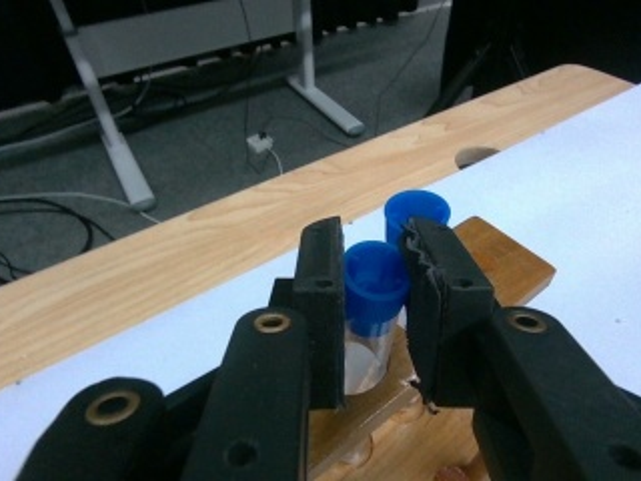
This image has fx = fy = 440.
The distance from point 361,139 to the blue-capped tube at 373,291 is 145.2 centimeters.
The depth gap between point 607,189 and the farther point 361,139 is 118.6 centimeters.
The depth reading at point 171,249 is 30.3 centimeters.
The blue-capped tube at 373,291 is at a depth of 8.8 centimeters.
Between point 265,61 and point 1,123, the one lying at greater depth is point 265,61.
